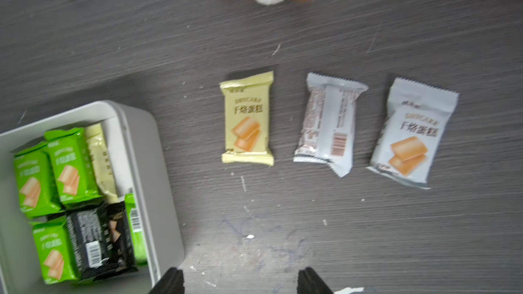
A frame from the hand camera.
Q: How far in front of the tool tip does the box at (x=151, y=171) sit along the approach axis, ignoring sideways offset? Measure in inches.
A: 4.9 inches more.
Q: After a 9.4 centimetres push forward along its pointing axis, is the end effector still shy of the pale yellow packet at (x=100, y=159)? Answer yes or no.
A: Yes.
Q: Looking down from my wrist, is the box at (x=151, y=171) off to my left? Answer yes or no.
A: Yes.
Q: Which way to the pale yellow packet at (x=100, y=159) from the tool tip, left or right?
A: My answer: left.
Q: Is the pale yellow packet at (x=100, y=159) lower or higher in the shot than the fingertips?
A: The pale yellow packet at (x=100, y=159) is higher in the shot.
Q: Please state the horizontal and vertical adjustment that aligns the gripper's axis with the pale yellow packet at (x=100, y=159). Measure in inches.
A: It's 6.8 inches to the left and 0.8 inches down in the gripper's frame.
